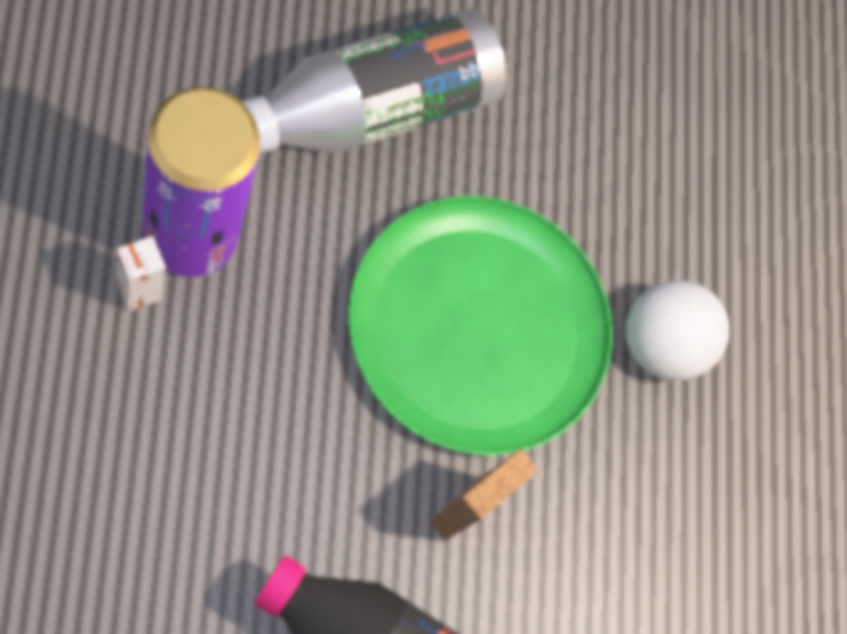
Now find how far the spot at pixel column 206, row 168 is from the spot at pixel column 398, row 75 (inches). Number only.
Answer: 6.5
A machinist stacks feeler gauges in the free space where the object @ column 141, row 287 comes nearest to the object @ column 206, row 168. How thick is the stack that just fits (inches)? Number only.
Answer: 0.2
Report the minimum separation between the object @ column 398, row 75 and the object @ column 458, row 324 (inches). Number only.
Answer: 1.7
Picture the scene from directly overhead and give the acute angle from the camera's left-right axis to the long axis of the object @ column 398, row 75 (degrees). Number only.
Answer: 24
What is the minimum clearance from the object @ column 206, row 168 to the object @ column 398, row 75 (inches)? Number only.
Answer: 1.0
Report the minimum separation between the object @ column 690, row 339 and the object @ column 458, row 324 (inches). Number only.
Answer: 0.3
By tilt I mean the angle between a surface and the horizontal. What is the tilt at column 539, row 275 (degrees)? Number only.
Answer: 1
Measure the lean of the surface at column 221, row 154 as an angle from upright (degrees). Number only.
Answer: 90
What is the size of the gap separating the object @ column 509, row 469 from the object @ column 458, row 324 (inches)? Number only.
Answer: 0.4
